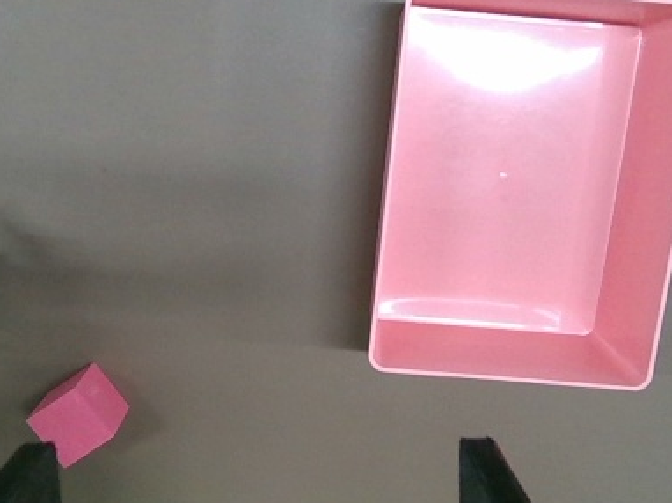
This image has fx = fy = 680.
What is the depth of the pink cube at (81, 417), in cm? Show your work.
Physical size ≈ 6.8 cm
Edges: (58, 388), (102, 444)
Apparent size = √((102 − 58)² + (444 − 388)²) = 71 px
Depth = focal length × physical size ÷ apparent size = 680 × 6.8 ÷ 71 = 65.1 cm
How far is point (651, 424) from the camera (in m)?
0.687
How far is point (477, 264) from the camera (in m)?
0.660
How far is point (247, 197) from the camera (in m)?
0.652
